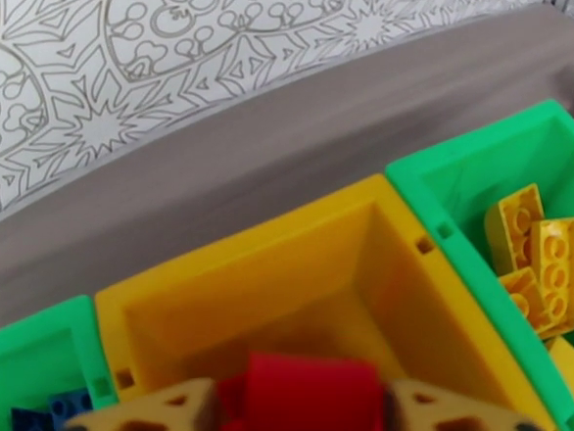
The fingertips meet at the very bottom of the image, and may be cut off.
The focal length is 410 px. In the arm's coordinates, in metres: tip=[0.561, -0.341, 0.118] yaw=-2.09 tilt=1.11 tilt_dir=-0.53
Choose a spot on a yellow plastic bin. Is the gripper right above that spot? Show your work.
Yellow plastic bin: at (342, 276)
Where the gripper would land: (301, 401)
Gap right in the picture: about 0.025 m
Gap up in the picture: about 0.072 m
Picture right, in the arm's axes = (cos(yaw), sin(yaw)) = (cos(-2.09), sin(-2.09)) = (-0.496, -0.868)
Picture up, in the arm's axes = (-sin(yaw), cos(yaw)) = (0.868, -0.496)
Move = gap right * picture right + gap up * picture up = 0.025 * (-0.496, -0.868) + 0.072 * (0.868, -0.496) = (0.050, -0.057) m
New position = tip + move = (0.561, -0.341) + (0.050, -0.057) = (0.611, -0.398) m
Distance to move = sqrt(0.050^2 + (-0.057)^2) = 0.076 m
Lined up (within 0.02 m)? 0.076 >= 0.02, so no
